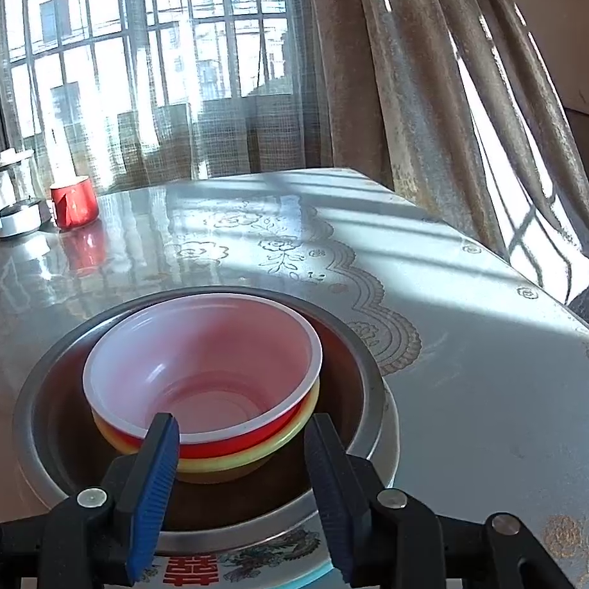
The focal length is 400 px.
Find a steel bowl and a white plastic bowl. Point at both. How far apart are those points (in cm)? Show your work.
Steel bowl: at (62, 450), depth ≈ 16.9 cm
White plastic bowl: at (226, 362), depth ≈ 23.7 cm
Offset in the image plane ≈ 8.5 cm
Depth offset = 23.7 − 16.9 = 6.8 cm
Distance = √(offset in the image plane² + depth offset²) = √(8.5² + 6.8²) = 10.9 cm
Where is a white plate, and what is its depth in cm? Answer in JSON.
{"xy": [273, 568], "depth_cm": 12.6}
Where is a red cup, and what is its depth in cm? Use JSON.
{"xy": [76, 206], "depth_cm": 66.5}
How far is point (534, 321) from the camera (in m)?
0.312
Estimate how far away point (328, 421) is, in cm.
11.0
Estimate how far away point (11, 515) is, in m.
0.195
